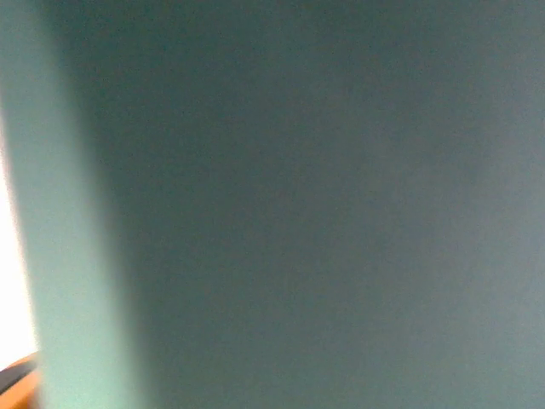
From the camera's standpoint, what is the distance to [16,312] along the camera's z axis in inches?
4.92

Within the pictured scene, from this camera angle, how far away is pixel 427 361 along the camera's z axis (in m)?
0.032
